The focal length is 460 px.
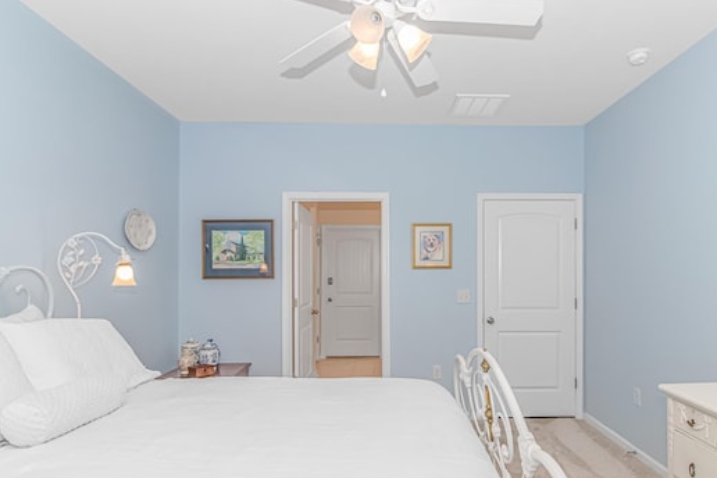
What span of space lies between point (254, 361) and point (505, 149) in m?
2.83

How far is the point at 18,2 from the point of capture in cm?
232

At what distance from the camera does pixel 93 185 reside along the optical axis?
112 inches

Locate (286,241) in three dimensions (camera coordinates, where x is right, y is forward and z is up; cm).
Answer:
(-60, 400, -2)

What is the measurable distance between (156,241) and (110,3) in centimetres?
178

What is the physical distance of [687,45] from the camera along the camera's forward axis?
2.50m

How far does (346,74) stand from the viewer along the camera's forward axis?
119 inches

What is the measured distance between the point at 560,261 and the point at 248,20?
10.1 ft

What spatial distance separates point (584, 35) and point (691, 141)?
2.85 ft

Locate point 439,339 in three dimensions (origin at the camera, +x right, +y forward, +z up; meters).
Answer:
(0.71, 3.93, -0.88)

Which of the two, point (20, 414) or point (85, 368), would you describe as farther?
point (85, 368)

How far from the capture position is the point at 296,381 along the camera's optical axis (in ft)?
7.54

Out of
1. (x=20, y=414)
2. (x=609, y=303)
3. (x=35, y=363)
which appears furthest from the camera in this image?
(x=609, y=303)

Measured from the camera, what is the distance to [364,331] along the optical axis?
6.77 m

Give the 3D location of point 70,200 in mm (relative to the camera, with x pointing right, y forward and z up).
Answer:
(-1563, 2627, 203)

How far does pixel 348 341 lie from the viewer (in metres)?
6.76

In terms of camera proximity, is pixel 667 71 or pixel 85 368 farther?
pixel 667 71

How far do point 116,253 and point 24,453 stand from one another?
1.91 m

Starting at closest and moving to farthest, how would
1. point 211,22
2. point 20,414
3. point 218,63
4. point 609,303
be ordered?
1. point 20,414
2. point 211,22
3. point 218,63
4. point 609,303

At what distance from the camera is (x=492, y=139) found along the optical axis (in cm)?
399

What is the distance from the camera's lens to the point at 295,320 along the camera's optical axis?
13.4 ft

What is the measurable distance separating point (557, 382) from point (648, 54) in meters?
2.65

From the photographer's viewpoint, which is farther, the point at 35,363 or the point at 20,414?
the point at 35,363
